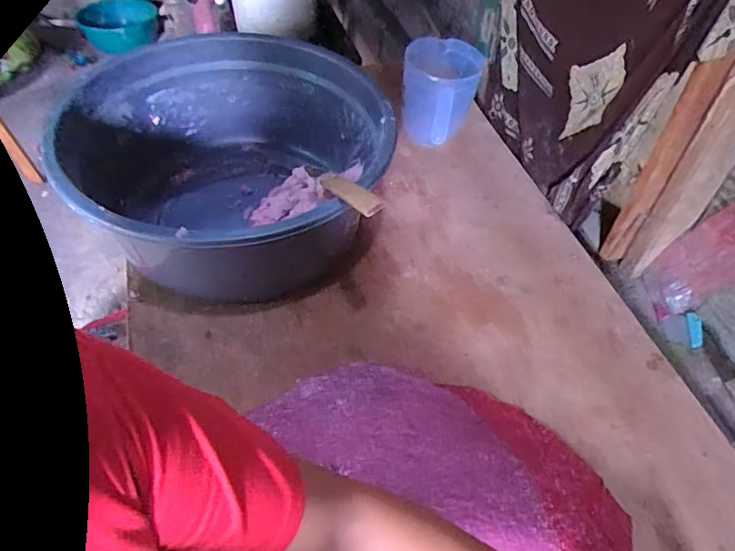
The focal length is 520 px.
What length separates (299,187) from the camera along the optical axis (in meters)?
0.68

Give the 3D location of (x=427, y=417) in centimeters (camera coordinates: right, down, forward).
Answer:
(6.7, 15.7, 57.8)

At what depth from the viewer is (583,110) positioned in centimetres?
75.9

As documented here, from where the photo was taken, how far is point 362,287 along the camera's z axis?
0.72 metres

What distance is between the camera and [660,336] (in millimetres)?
805

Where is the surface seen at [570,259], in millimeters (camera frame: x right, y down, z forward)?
(295, -23, 762)

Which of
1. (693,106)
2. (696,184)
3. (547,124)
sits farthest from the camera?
(547,124)

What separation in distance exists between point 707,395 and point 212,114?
2.732 ft

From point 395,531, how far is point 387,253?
16.35 inches

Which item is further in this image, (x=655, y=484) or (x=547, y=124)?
(x=547, y=124)

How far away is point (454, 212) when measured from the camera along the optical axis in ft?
2.72

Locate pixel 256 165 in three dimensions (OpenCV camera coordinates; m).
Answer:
(-0.177, -0.176, 0.841)

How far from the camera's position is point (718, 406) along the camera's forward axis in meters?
0.72

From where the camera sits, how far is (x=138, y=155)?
29.81 inches

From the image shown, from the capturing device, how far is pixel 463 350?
656mm

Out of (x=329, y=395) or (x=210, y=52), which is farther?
(x=210, y=52)

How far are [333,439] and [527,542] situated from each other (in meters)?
0.22

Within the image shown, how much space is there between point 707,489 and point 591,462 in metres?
0.12

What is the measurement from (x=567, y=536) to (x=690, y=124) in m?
0.52

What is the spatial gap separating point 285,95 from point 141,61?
0.679 ft

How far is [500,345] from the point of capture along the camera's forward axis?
2.169 feet

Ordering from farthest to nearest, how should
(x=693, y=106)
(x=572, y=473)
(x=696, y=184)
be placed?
(x=696, y=184) → (x=693, y=106) → (x=572, y=473)

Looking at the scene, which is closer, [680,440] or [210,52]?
[680,440]
